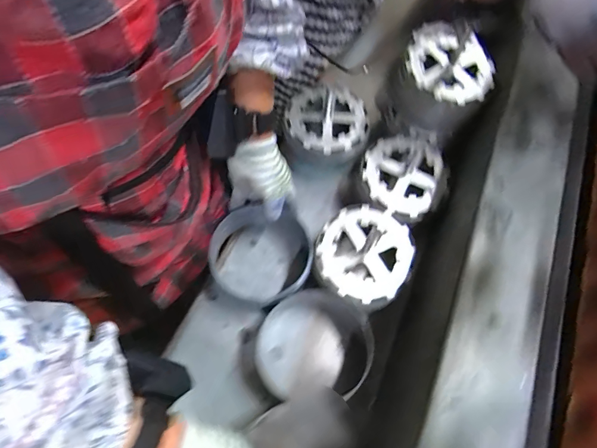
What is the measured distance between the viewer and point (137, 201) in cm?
36.0

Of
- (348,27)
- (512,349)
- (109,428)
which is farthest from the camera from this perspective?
(348,27)

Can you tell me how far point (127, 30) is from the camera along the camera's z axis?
0.18 metres

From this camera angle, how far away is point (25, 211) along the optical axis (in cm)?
21.7

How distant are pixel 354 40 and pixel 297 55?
426 mm

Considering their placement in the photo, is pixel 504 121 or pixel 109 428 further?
pixel 504 121

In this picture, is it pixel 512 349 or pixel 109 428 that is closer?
pixel 109 428

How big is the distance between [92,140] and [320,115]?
447 mm

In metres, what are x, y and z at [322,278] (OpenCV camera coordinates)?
(0.030, 0.069, 0.493)

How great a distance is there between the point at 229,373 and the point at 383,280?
23.2 centimetres

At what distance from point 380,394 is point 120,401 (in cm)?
32.6

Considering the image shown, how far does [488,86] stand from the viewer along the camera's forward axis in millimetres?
555

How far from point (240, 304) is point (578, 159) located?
1.510 feet

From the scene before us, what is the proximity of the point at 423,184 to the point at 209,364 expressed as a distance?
0.38 metres

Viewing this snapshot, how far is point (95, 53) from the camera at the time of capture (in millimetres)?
169

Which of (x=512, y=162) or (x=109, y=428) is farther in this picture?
(x=512, y=162)

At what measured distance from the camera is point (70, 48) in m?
0.16

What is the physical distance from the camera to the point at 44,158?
0.19 m

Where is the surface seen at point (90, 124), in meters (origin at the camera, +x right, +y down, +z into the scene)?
(-0.102, -0.049, 0.190)

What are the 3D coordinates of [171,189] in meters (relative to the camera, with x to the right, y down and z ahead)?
(-0.130, -0.035, 0.396)

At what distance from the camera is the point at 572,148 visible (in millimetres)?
483

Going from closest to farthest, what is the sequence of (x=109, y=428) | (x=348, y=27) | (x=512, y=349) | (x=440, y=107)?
(x=109, y=428), (x=512, y=349), (x=440, y=107), (x=348, y=27)

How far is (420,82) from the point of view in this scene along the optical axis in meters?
0.56
